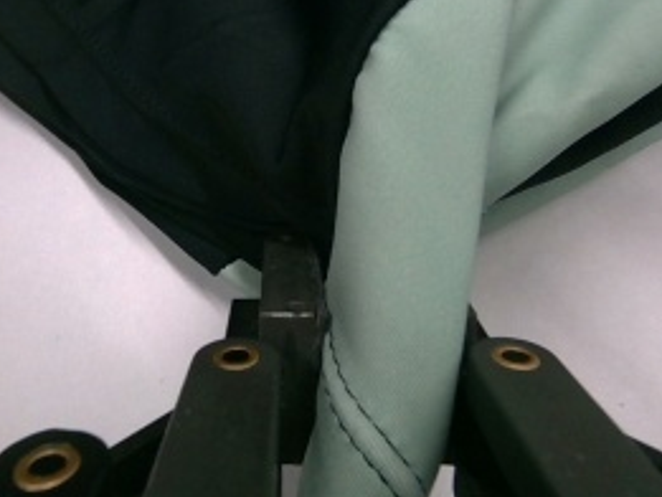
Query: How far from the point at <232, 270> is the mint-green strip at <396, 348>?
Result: About 4.0cm
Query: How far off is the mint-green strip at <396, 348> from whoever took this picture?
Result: About 6.8cm
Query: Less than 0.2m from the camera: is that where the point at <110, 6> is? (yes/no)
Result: Yes
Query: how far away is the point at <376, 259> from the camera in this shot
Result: About 6.9cm
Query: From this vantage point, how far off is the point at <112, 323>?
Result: About 10.9cm
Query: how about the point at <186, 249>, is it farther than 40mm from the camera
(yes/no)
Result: Yes
